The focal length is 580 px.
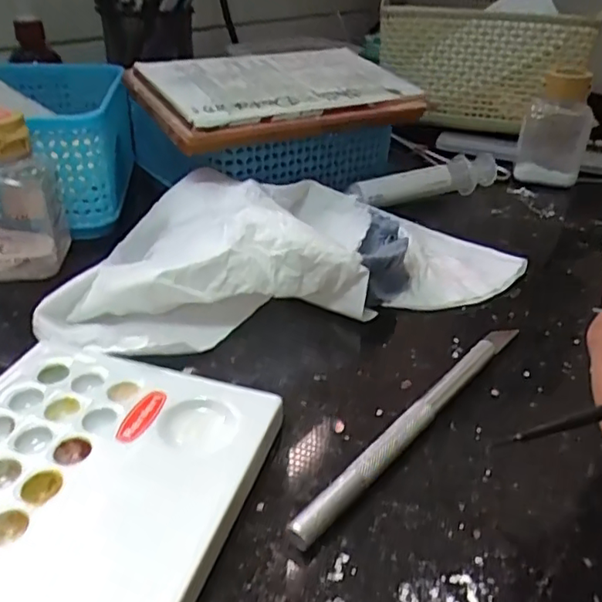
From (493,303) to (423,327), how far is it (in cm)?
4.0

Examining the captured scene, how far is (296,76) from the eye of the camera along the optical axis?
0.336m

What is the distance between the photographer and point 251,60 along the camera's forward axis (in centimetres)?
34.8

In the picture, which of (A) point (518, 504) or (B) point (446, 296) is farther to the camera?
(B) point (446, 296)

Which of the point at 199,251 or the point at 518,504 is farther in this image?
the point at 199,251

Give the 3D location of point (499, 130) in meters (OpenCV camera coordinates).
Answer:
(0.159, -0.137, 0.467)

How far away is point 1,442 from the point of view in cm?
17.3

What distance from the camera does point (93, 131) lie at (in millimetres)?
285

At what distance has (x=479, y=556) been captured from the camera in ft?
0.518

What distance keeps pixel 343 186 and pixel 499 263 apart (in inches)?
4.33

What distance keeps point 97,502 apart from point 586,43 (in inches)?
17.46

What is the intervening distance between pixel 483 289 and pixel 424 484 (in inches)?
4.89

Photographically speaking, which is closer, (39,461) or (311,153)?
(39,461)

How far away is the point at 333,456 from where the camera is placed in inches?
7.34

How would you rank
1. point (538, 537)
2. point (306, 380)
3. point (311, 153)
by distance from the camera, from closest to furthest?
point (538, 537), point (306, 380), point (311, 153)

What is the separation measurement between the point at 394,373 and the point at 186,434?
0.084 metres

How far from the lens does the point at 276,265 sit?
23.7 cm

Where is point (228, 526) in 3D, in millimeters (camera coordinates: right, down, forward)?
(-20, 62, 160)

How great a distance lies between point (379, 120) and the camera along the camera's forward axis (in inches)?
12.80

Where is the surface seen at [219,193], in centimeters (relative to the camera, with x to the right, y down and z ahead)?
(-3.8, -5.1, 27.4)

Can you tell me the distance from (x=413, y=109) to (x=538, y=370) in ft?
0.572

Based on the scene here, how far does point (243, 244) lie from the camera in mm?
233

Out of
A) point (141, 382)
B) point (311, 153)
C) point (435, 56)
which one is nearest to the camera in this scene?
point (141, 382)
